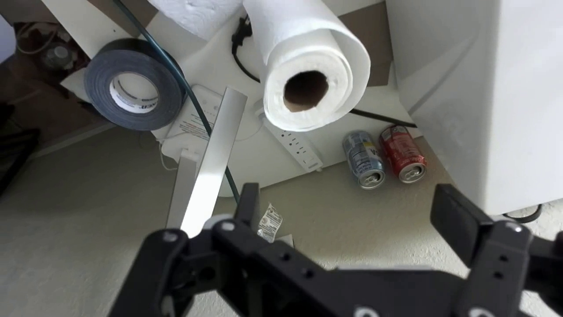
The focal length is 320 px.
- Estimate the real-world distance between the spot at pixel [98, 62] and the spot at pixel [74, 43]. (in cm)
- 45.6 cm or so.
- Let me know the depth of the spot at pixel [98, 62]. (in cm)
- The spot at pixel [98, 62] sits about 50.4 cm away.
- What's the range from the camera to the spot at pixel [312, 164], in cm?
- Looks like 71.5 cm.
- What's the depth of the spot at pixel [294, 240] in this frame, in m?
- Approximately 0.652 m.
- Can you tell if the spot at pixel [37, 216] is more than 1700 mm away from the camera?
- No
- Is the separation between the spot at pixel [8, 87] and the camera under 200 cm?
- Yes
